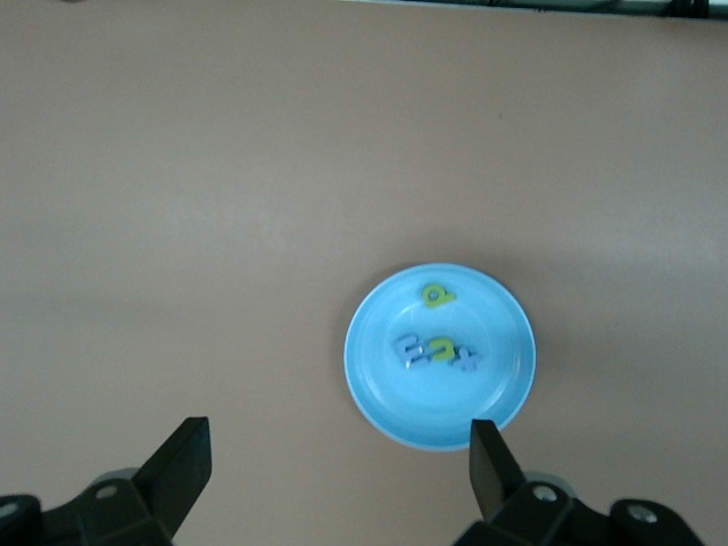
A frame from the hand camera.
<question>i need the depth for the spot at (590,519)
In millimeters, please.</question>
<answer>102</answer>
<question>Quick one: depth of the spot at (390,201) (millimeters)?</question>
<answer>478</answer>
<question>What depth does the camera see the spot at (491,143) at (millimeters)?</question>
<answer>466</answer>
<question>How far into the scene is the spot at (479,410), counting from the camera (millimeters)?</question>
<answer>477</answer>
